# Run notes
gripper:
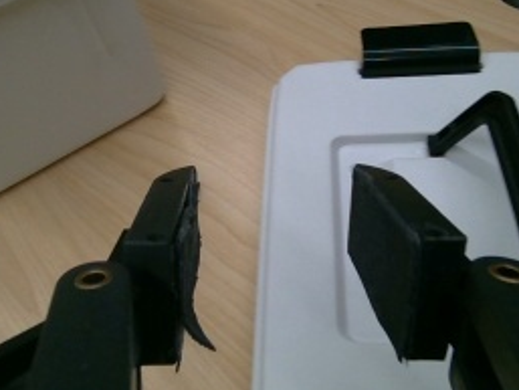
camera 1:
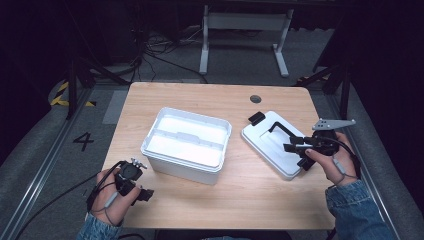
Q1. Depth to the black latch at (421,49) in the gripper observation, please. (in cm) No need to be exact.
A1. ~26 centimetres

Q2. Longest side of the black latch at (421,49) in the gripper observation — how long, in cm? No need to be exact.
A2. ~7 centimetres

